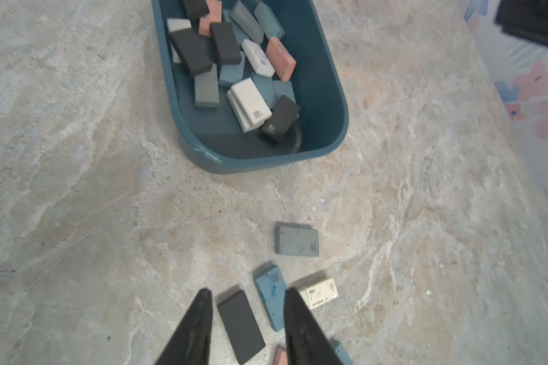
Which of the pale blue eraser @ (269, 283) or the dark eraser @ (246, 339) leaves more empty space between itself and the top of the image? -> the dark eraser
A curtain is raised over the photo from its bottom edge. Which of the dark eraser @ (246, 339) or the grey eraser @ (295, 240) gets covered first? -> the dark eraser
